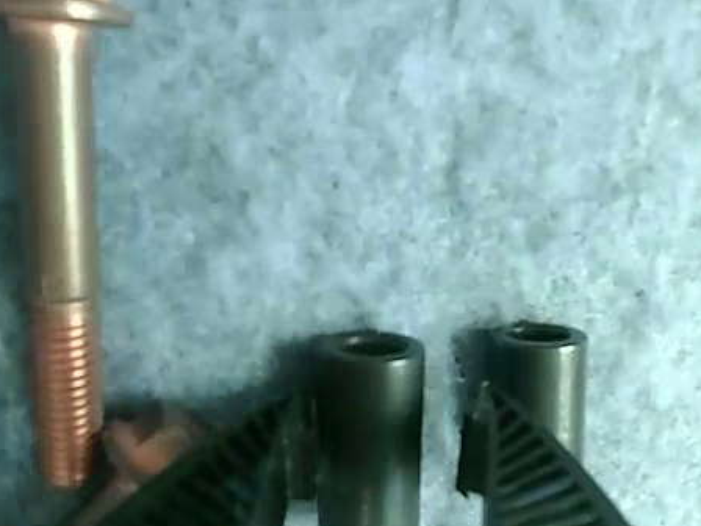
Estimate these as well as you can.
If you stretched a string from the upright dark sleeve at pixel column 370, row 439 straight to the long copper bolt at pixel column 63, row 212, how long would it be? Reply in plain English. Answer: Close to 5.5 cm.
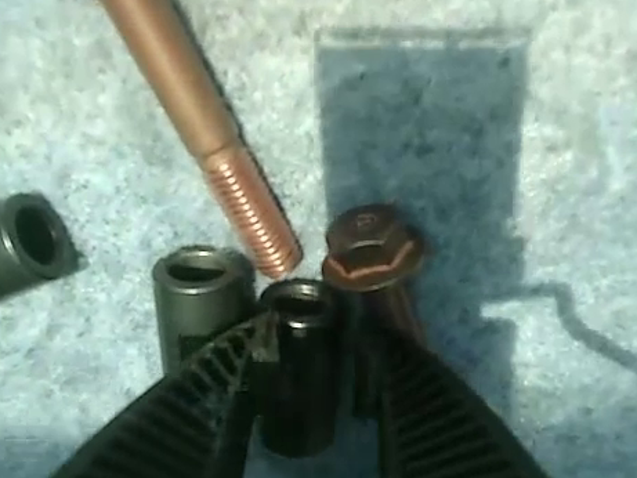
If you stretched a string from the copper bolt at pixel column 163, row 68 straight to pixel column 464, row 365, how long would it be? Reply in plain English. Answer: Close to 9.0 cm.
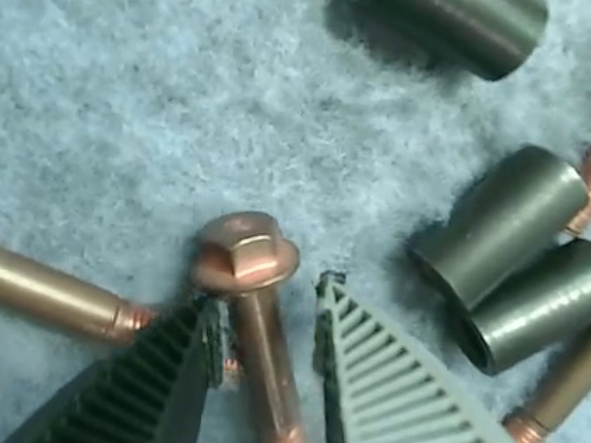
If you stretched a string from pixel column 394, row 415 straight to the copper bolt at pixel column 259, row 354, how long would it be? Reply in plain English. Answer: Close to 3.9 cm.
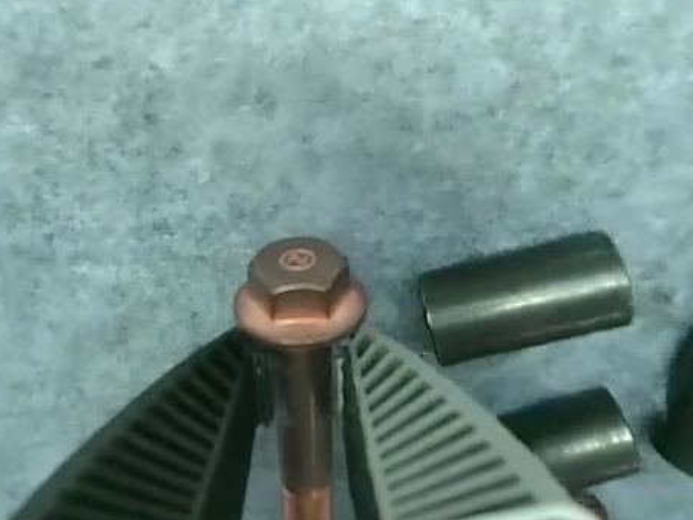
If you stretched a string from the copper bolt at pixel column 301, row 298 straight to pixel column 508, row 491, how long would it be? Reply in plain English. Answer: Close to 3.7 cm.
